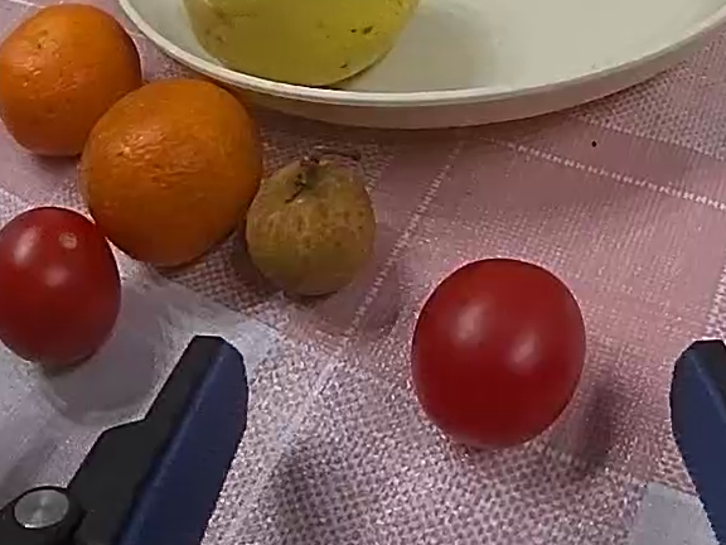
Operator: Nudging the round red tomato seen at (497, 348) so it sits nearer the image's vertical centre line means moving it which way, left or right?
Robot: left
Operator: Which half of the frame is the better place to drop a tool that must not touch the round red tomato seen at (497, 348), right or left?
Robot: left
